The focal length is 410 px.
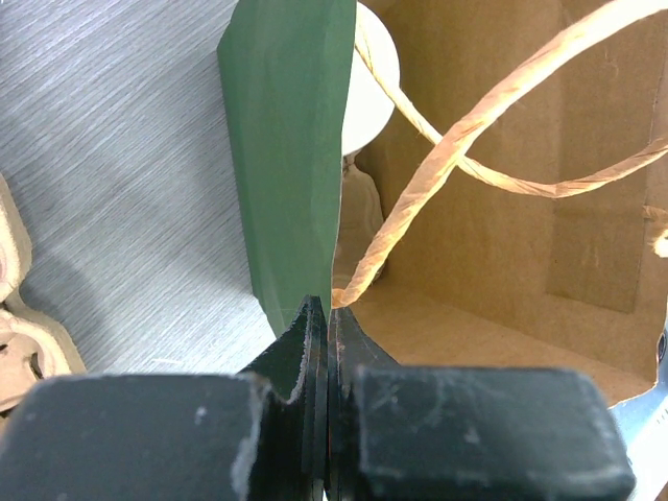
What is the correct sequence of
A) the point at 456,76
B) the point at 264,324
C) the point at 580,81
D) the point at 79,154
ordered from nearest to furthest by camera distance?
the point at 580,81 → the point at 456,76 → the point at 79,154 → the point at 264,324

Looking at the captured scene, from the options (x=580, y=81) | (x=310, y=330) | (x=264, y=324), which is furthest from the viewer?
(x=264, y=324)

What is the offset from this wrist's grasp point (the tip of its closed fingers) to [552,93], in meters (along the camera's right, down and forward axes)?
(0.102, -0.090, 0.034)

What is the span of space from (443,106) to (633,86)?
118mm

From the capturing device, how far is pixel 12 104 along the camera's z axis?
28.4 centimetres

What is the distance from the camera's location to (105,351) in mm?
324

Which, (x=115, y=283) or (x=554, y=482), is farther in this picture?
(x=115, y=283)

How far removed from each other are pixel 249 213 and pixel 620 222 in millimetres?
223

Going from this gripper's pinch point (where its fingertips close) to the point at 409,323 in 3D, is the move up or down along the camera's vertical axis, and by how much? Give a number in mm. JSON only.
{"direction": "down", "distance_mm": 29}

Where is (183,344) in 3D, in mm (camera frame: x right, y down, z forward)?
(-129, 78, 346)

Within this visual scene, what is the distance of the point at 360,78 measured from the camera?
226 millimetres

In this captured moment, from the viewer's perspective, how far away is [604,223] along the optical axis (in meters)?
0.180

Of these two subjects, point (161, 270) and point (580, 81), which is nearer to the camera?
point (580, 81)

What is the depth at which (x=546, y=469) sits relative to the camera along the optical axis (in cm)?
2.9

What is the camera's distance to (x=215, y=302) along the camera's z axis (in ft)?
1.156

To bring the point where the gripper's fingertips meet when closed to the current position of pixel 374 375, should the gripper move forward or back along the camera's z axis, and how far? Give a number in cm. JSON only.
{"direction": "back", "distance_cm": 11.5}

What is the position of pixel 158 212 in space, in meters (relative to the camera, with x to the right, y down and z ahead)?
(-0.142, -0.032, 0.327)

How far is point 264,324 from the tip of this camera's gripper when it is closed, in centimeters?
23.4

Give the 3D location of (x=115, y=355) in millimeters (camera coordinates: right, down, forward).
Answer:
(-177, 83, 327)

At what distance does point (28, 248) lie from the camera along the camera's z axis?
259 mm

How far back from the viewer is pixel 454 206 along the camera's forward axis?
0.263 meters

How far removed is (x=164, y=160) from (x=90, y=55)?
0.088 metres

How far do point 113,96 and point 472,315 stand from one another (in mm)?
303

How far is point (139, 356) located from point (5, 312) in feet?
0.367

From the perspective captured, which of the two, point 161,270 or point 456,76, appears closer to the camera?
point 456,76

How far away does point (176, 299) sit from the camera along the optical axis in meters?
0.340

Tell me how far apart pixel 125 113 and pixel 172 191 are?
67 mm
